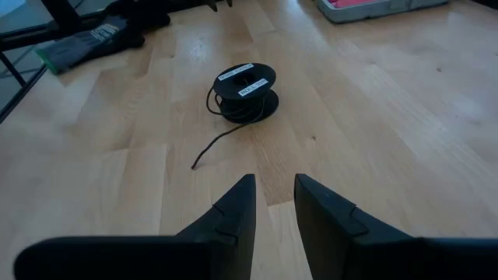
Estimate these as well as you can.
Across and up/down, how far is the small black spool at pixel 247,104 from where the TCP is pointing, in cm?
Roughly 1.5 centimeters to the left and 0.1 centimeters up.
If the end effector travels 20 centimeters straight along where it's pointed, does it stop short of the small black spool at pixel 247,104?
nope
